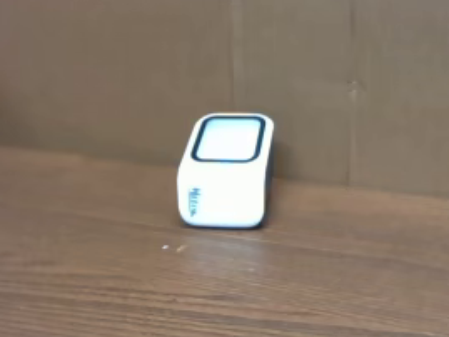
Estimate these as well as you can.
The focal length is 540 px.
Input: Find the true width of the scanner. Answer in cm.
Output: 9
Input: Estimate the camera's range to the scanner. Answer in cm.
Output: 54
